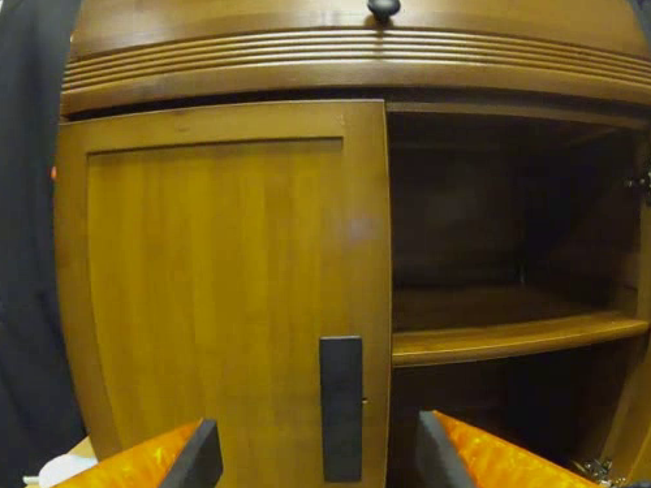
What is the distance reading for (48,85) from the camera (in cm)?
74.4

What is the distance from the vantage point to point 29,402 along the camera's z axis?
0.75m

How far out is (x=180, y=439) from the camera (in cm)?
12.6

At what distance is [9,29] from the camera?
2.311 feet

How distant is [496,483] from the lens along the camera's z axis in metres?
0.09

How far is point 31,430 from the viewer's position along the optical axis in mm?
731

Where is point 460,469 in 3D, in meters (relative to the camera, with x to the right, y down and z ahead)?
(0.040, 0.077, 0.103)

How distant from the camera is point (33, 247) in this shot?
76.9 cm

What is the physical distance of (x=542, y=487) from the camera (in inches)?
3.36

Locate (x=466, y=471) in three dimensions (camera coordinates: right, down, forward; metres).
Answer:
(0.042, 0.077, 0.101)

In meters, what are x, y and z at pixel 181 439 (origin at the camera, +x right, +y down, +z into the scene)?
(-0.050, 0.079, 0.126)

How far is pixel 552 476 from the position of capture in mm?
89
